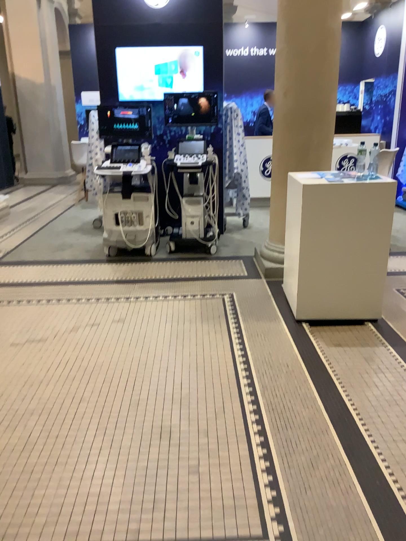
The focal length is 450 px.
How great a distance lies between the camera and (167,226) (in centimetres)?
496

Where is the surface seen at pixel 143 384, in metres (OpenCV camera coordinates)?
(-0.32, 0.67, 2.50)

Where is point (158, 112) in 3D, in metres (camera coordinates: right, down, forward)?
(-0.46, -1.60, 4.71)

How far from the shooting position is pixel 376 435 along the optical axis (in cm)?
207

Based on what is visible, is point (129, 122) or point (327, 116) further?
point (129, 122)

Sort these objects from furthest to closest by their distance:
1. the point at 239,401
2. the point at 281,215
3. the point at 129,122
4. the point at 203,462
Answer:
the point at 129,122, the point at 281,215, the point at 239,401, the point at 203,462

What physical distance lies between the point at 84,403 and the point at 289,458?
108cm

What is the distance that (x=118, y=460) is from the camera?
6.36 feet

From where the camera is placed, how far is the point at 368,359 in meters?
2.71

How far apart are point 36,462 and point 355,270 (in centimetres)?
228

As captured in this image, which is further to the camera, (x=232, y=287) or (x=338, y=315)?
(x=232, y=287)

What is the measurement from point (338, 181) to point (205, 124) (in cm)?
239

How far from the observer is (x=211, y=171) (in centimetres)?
480

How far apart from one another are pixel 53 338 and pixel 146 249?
190cm

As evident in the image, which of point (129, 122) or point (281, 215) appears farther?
point (129, 122)

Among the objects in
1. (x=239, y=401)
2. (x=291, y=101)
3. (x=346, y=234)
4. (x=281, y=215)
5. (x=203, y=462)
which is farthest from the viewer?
(x=281, y=215)

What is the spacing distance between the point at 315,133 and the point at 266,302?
150cm

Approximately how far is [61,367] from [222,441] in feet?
3.78

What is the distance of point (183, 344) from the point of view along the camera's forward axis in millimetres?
2969

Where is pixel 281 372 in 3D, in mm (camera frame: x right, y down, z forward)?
(457, 620, 2598)

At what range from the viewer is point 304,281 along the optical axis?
10.2 ft

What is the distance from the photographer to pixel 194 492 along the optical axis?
1.77 m

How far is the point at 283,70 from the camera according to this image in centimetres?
377
